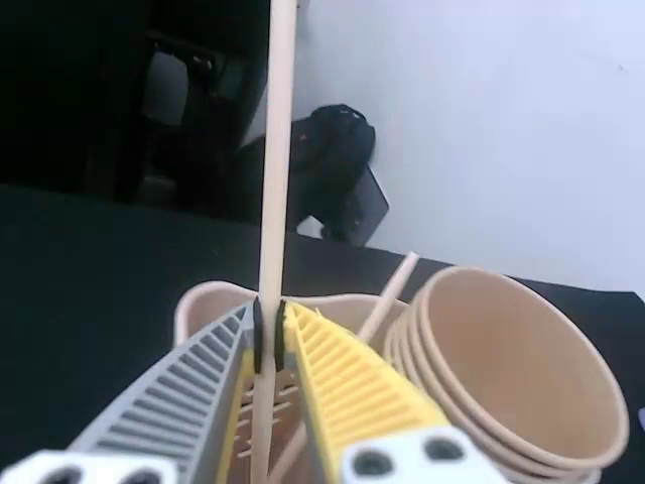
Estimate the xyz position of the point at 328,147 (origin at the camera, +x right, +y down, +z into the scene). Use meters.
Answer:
(0.046, -0.246, 1.258)

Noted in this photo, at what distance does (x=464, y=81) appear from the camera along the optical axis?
100.7cm

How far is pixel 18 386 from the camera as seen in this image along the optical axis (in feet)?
0.848

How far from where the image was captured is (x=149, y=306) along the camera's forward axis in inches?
13.40

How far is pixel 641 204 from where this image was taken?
693 mm

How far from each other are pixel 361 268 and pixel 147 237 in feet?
0.739

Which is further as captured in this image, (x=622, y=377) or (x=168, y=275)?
(x=622, y=377)

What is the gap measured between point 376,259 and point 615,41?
22.68 inches

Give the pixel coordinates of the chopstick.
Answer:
(277,151)

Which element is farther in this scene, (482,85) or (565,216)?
(482,85)

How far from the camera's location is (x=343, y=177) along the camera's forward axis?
1291mm

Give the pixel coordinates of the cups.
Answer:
(524, 383)

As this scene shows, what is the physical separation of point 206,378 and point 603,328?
595 mm

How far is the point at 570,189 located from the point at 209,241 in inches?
25.64

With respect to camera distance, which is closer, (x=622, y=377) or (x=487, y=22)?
(x=622, y=377)

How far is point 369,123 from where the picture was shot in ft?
4.194

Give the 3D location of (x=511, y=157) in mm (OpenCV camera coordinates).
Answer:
(387, -154, 890)

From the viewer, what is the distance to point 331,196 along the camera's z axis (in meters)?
1.308

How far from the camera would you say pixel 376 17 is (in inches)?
49.36
